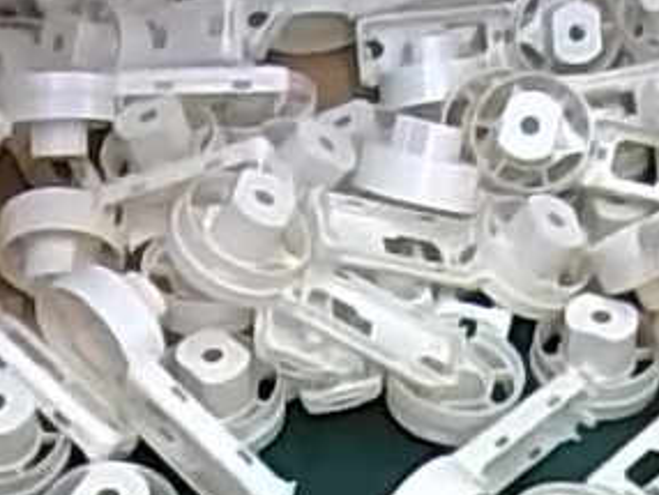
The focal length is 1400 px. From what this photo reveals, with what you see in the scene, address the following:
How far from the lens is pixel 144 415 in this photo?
0.40 m

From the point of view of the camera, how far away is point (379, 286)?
41.7cm

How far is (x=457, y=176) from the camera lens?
426 mm

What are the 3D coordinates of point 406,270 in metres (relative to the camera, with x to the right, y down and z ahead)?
(0.023, 0.007, 0.421)

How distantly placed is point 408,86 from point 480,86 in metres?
0.02

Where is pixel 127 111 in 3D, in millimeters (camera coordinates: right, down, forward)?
(-63, -43, 436)

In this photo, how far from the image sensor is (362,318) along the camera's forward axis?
41.5 centimetres

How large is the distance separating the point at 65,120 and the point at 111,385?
0.08 meters

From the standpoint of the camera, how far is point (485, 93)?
467mm

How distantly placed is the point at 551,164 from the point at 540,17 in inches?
3.09

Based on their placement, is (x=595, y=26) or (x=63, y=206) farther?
(x=595, y=26)

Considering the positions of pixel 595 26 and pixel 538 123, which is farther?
pixel 595 26

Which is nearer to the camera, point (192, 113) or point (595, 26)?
point (192, 113)

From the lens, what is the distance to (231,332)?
410 mm

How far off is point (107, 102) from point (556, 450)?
0.561 ft

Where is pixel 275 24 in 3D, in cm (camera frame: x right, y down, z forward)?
(-2.0, -8.1, 50.5)

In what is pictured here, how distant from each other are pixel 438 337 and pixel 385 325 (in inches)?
0.65

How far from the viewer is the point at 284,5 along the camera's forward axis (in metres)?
0.50

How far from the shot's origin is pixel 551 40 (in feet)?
1.62

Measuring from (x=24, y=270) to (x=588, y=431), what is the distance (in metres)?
0.18

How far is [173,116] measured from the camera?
438 millimetres
